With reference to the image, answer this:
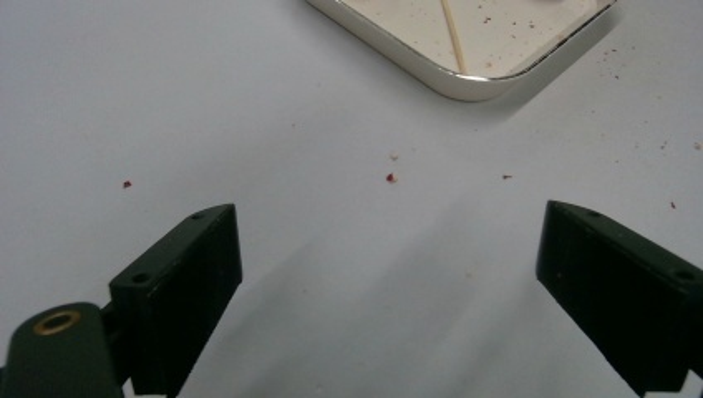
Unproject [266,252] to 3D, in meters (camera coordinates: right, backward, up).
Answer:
(-0.030, -0.126, -0.019)

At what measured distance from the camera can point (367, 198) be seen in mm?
138

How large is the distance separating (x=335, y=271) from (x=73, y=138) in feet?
0.41

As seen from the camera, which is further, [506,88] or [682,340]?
[506,88]

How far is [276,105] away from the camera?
16.2 cm

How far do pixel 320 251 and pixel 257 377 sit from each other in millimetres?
43

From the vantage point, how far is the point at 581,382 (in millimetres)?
107

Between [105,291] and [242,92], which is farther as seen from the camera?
[242,92]

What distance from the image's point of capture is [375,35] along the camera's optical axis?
0.551 feet

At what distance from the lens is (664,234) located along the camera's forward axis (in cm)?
13.3

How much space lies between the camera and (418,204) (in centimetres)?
13.7

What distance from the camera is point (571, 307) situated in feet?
0.27

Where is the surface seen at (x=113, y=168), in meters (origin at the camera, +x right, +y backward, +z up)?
(-0.094, -0.142, 0.012)

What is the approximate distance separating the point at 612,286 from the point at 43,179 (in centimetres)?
18.5

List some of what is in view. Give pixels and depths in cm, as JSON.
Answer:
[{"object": "thin wooden stick", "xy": [455, 40], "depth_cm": 18.5}]

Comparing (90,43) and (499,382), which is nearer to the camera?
(499,382)

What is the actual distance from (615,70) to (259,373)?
0.21 metres

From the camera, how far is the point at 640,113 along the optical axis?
166mm
